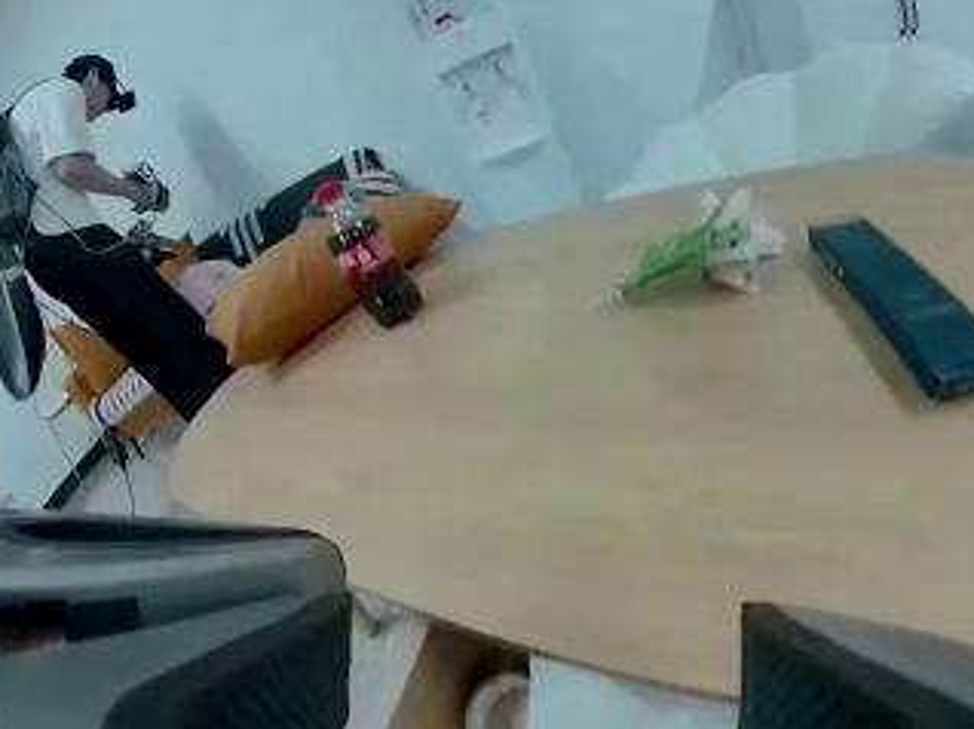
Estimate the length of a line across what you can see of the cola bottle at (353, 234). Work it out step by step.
Physical span ≈ 15.6 cm
Edges: (323, 184), (403, 319)
Apparent span = √((403 − 323)² + (319 − 184)²) = 157 px
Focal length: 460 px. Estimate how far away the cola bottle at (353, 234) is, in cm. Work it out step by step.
Depth = focal length × physical span / apparent span = 460 × 15.6 / 157 = 45.7 cm
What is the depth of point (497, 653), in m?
0.270
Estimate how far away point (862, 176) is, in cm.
36.2
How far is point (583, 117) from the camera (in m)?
1.530
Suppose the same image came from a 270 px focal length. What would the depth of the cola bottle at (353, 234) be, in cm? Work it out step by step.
Depth = focal length × physical span / apparent span = 270 × 15.6 / 157 = 26.8 cm
